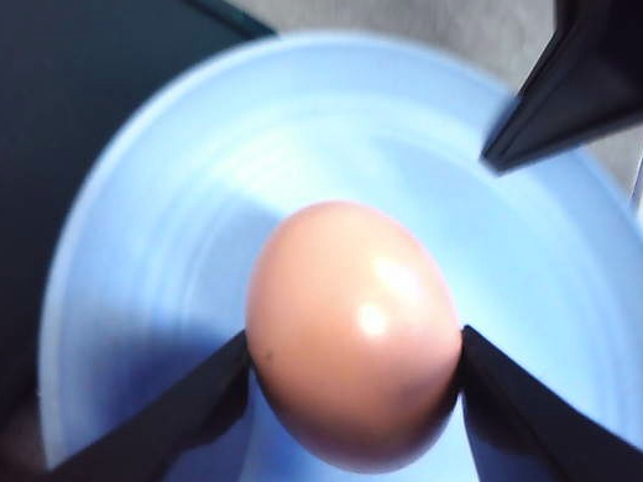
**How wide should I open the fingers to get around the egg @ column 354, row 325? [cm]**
4.3 cm.

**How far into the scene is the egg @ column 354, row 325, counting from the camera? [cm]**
10.9 cm.

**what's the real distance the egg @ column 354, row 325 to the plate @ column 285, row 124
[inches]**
4.6 in.

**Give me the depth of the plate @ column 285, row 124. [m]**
0.207 m.

